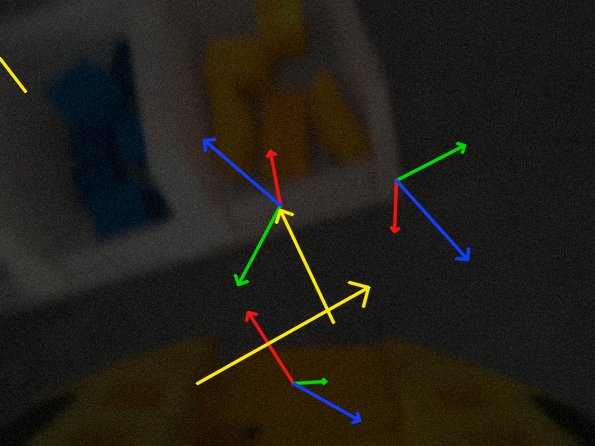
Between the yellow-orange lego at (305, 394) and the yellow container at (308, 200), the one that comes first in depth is the yellow-orange lego.
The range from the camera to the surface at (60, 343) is 27.2 centimeters.
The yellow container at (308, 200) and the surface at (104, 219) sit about 14.2 centimeters from each other.
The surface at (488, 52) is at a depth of 25.3 centimeters.
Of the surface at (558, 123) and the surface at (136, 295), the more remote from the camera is the surface at (136, 295).
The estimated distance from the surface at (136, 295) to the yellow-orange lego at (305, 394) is 22.8 centimeters.
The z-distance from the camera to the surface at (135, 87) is 25.8 centimeters.
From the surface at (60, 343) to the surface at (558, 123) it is 38.4 centimeters.
